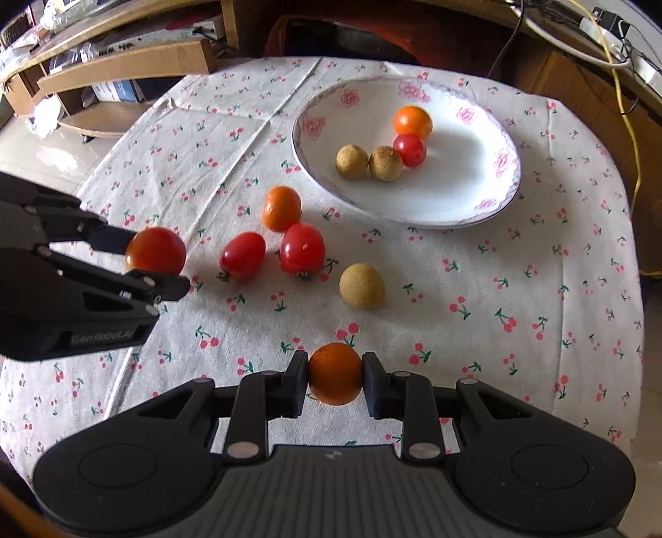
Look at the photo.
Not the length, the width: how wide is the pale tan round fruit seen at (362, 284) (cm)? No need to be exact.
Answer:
3 cm
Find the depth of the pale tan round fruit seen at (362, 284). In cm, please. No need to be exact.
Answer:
18 cm
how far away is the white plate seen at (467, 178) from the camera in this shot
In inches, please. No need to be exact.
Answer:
9 in
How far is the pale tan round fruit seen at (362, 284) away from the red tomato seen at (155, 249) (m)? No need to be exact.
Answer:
0.13 m
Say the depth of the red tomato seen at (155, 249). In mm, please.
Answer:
168 mm
